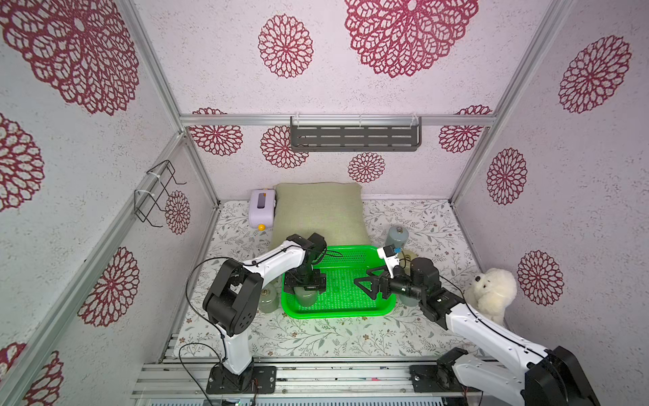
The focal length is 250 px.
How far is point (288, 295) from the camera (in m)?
0.843
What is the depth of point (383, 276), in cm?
69.5
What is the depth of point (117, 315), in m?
0.686
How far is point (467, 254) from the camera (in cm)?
104.4
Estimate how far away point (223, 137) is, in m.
1.022
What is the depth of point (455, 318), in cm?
56.7
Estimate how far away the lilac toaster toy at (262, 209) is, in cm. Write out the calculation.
Physical span ≈ 11.6 cm
Endpoints: (248, 209), (275, 209)
Span in the image = 275 − 248 = 27 px
Depth = focal length × physical span ÷ span in the image = 250 × 11.6 ÷ 27 = 107.4 cm
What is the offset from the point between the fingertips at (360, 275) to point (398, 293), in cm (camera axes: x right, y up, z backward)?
9.4, -3.4, 7.8
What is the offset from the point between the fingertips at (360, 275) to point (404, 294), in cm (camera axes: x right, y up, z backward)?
10.8, -3.3, 9.0
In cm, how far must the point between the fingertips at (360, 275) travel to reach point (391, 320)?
23.0
